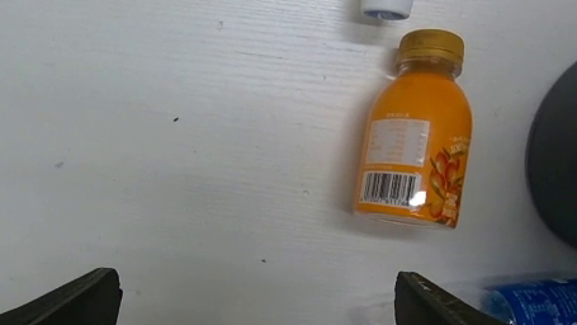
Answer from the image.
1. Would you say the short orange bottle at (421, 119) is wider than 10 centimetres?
no
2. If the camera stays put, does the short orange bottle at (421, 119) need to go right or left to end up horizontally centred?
left
